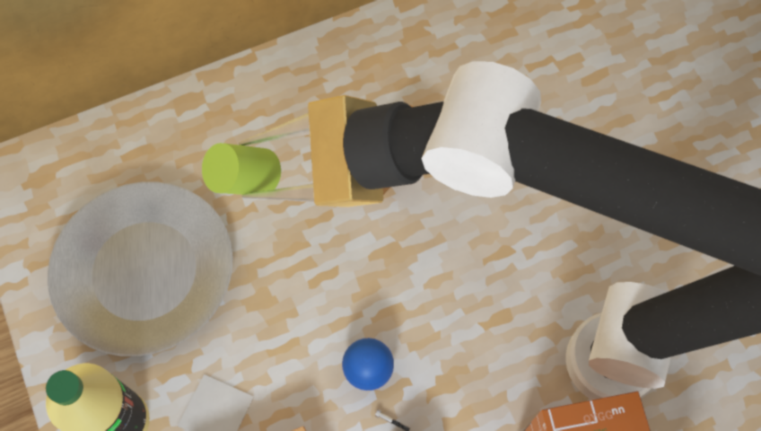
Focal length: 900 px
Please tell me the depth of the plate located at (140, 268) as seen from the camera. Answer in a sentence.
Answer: I'd say 1042 millimetres.
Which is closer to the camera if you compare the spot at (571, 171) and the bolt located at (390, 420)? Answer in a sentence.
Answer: The spot at (571, 171) is closest.
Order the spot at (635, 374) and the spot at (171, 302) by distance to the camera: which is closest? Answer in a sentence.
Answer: The spot at (635, 374) is closer to the camera.
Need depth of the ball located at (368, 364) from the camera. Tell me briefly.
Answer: Around 944 millimetres.
